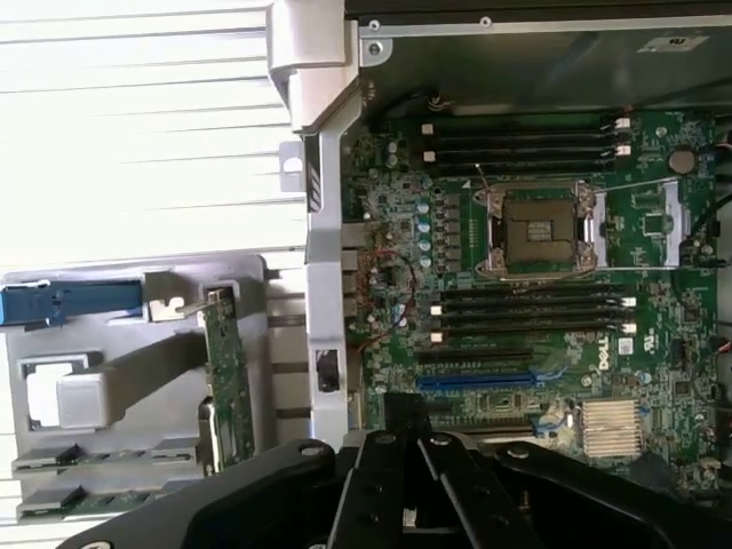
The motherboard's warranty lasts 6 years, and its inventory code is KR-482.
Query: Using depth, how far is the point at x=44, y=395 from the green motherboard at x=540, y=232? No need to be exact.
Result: 412 millimeters or so.
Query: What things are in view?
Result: Motherboard, metal case, grey tray with parts, black gripper
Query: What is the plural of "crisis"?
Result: Crises
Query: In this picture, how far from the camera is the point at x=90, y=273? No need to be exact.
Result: Somewhere near 368 millimeters.
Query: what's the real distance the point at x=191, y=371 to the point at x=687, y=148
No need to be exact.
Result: I'd say 437 millimeters.
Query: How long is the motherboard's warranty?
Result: The motherboard's warranty lasts 6 years.
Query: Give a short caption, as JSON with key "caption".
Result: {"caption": "A black gripper above an open computer case"}
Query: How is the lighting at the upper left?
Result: Very bright, overexposed
